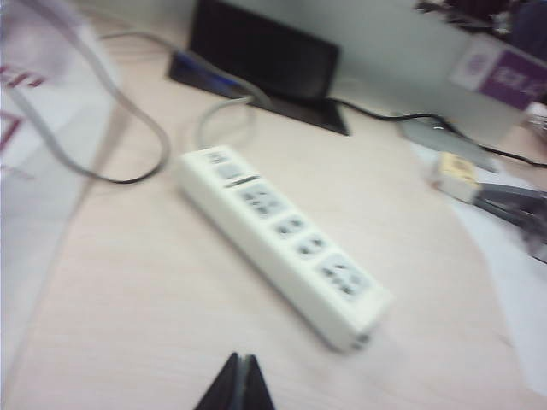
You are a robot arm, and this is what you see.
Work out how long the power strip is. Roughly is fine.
197 mm

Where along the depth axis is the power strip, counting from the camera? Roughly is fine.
260 mm

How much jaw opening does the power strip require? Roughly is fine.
57 mm

